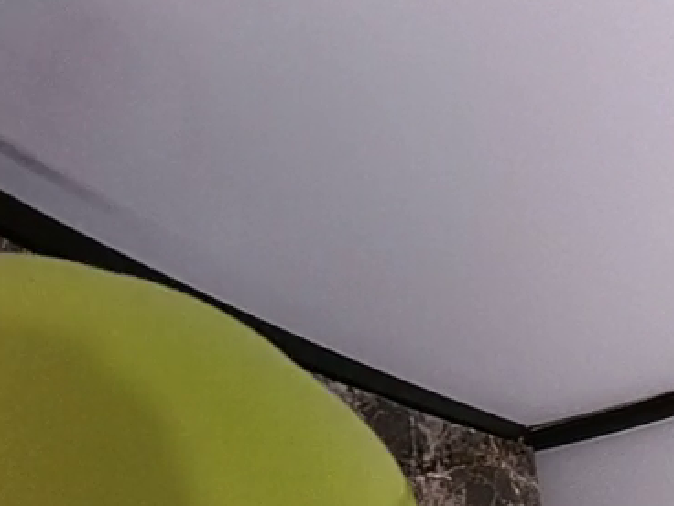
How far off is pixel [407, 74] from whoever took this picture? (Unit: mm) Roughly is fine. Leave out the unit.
275
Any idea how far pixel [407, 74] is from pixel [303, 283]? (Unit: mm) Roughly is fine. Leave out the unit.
207
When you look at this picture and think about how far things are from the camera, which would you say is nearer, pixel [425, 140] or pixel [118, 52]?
pixel [118, 52]
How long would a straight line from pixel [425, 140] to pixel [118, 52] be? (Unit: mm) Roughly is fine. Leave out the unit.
157
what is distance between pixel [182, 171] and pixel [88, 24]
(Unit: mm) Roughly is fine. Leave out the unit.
106
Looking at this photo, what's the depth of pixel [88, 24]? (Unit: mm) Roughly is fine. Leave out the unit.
244
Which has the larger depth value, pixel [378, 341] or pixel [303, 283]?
pixel [378, 341]
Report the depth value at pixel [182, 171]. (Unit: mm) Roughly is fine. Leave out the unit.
333
